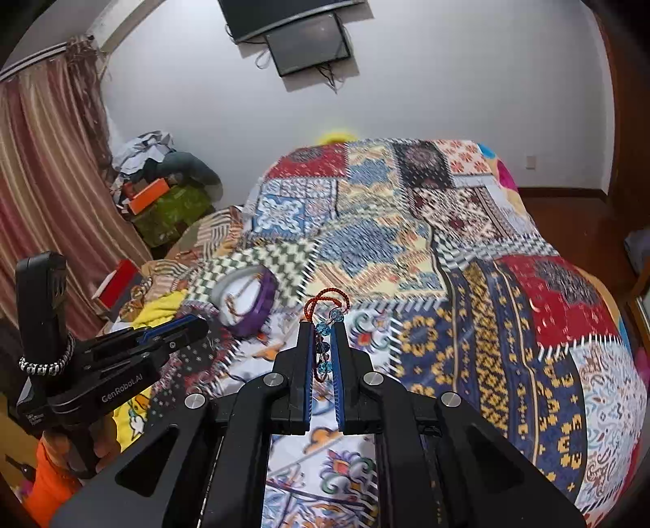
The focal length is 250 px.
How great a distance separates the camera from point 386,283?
0.936ft

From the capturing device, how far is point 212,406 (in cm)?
6.5

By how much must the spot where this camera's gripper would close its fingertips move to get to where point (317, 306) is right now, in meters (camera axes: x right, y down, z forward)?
(0.000, 0.008, 0.161)

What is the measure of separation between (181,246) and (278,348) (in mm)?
994

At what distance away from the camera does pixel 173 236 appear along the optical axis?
144.2 centimetres

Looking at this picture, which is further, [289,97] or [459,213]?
[289,97]

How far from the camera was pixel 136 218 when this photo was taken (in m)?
1.337

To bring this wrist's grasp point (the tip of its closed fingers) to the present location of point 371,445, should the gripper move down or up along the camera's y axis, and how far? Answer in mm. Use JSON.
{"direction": "down", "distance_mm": 119}

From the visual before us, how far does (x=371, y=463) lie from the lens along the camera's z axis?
0.163 meters

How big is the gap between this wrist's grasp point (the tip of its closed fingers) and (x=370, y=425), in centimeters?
6.7

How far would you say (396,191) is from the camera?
56.3cm

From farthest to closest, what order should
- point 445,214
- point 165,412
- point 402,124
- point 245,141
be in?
point 245,141
point 402,124
point 445,214
point 165,412

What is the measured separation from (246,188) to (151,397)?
1.577 m

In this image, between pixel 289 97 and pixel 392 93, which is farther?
pixel 289 97

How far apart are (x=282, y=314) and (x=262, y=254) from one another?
5.22 inches

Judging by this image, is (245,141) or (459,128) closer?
(459,128)

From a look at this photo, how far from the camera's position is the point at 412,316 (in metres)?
0.244

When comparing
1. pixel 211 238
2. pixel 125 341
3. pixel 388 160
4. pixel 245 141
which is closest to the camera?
pixel 125 341

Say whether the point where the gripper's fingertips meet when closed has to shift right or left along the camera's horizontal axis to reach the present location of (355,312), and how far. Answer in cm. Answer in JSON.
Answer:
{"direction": "right", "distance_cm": 4.0}

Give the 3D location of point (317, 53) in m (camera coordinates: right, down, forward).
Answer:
(0.006, -1.073, 0.912)

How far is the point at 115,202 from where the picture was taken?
1.338 m

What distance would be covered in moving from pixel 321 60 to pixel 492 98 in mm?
962

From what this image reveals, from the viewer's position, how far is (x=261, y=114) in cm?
126.1

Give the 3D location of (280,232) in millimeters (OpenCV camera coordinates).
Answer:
(-83, -81, 568)

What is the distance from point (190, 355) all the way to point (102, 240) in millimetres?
1664

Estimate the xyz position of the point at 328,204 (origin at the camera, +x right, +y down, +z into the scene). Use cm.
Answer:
(3.0, -15.9, 61.2)

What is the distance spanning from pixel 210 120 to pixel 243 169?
0.423m
